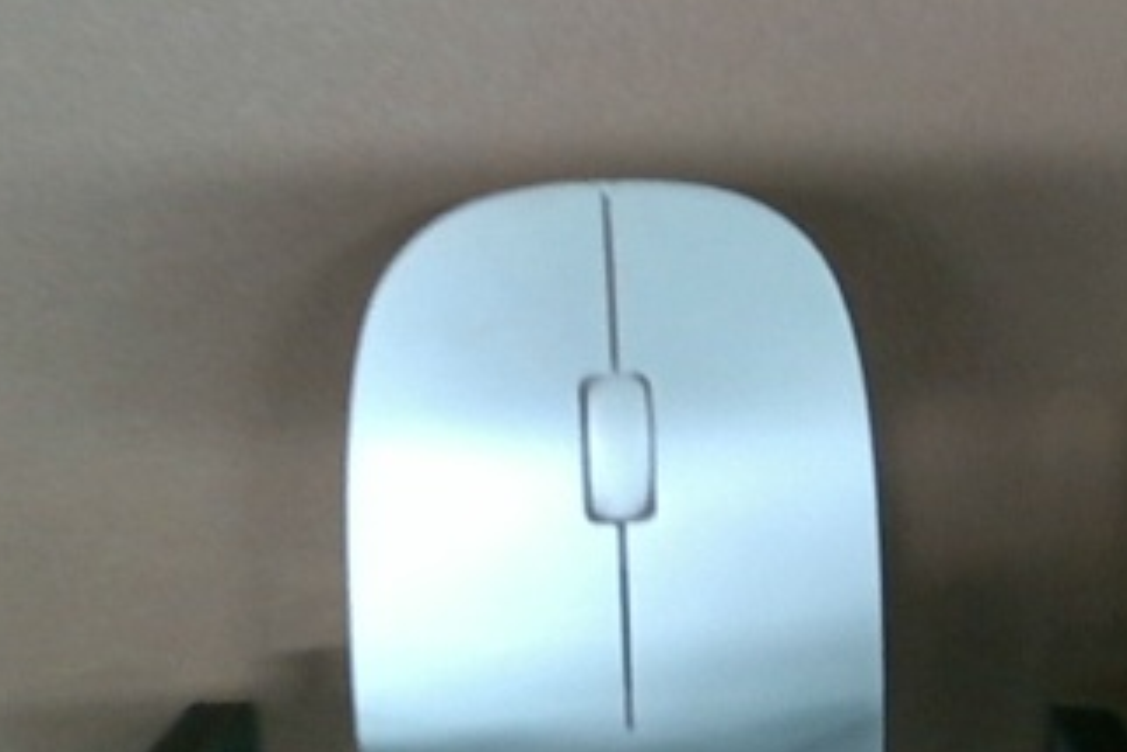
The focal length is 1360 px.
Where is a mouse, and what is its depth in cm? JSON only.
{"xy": [614, 529], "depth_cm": 14.2}
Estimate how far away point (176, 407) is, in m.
0.158
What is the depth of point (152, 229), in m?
0.155
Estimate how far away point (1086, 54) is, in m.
0.168
